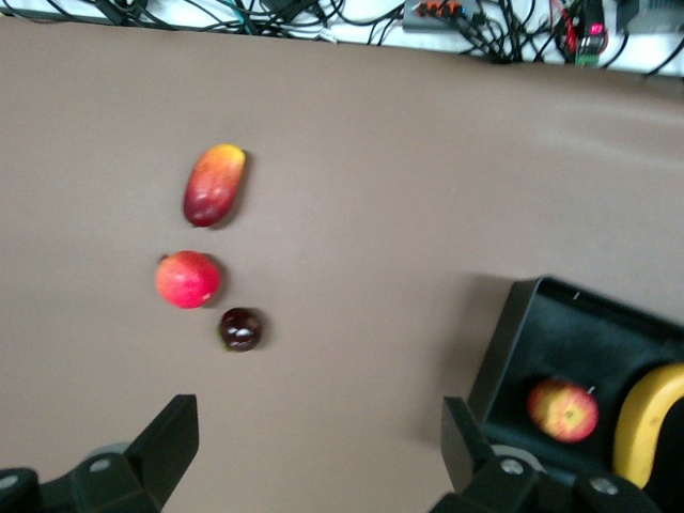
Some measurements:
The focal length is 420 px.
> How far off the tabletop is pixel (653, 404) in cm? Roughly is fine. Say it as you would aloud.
Four centimetres.
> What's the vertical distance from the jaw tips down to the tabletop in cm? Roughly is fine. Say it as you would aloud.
Forty-two centimetres.
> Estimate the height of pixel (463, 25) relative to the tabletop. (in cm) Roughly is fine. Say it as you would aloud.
Four centimetres.
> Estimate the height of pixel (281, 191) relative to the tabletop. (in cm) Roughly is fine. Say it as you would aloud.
Zero centimetres.
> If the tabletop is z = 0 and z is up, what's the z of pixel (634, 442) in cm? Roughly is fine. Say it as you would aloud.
Four centimetres.
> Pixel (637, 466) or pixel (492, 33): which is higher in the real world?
Pixel (637, 466).
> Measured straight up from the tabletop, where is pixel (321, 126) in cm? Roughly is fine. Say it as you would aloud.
Zero centimetres.
